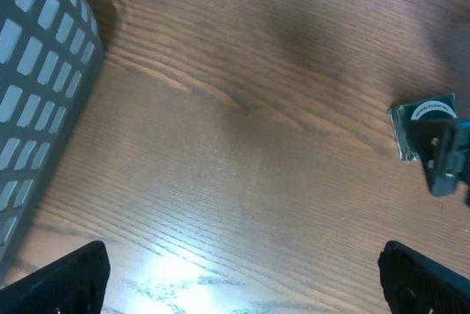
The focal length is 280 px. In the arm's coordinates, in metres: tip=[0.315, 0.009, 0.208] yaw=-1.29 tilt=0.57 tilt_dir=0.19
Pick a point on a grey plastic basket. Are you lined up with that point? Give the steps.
Grey plastic basket: pixel (31, 46)
Going straight down, the gripper lands at: (227, 209)
Offset right in the image: about -0.142 m
Offset up in the image: about 0.119 m
Image right, in the arm's axes = (cos(yaw), sin(yaw)) = (cos(-1.29), sin(-1.29)) = (0.277, -0.961)
Image up, in the arm's axes = (-sin(yaw), cos(yaw)) = (0.961, 0.277)
Move = offset right * image right + offset up * image up = -0.142 * (0.277, -0.961) + 0.119 * (0.961, 0.277) = (0.075, 0.169) m
New position = tip + move = (0.315, 0.009) + (0.075, 0.169) = (0.390, 0.178) m
Length of the move = sqrt(0.075^2 + 0.169^2) = 0.185 m
Lined up (within 0.02 m)? 0.185 >= 0.02, so no
